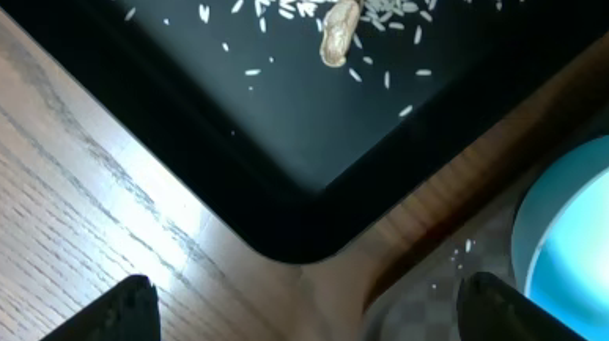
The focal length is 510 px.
The approach depth from the fingertips to the black tray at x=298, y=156 is about 13 centimeters.
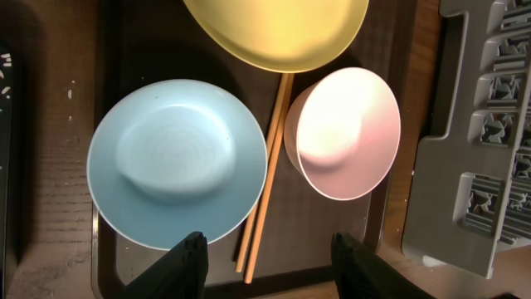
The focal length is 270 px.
The approach depth from the fingertips to the blue bowl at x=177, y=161 is about 13 centimeters.
